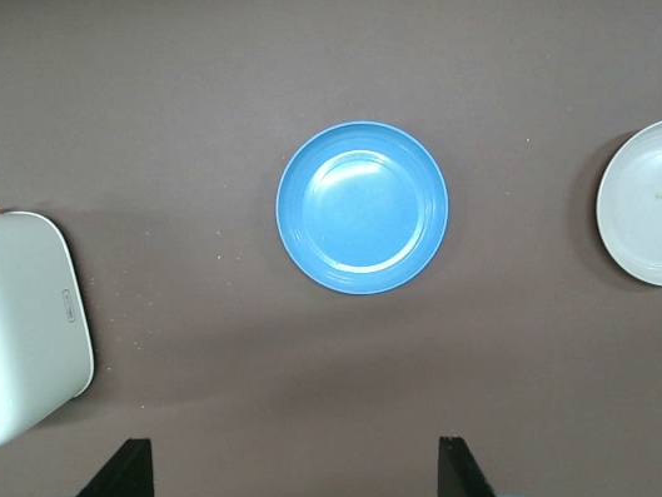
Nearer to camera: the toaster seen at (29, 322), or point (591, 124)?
Should be the toaster seen at (29, 322).

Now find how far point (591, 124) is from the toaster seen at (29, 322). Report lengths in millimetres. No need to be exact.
~655 mm

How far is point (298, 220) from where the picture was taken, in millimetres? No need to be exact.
Somewhere near 571 mm.

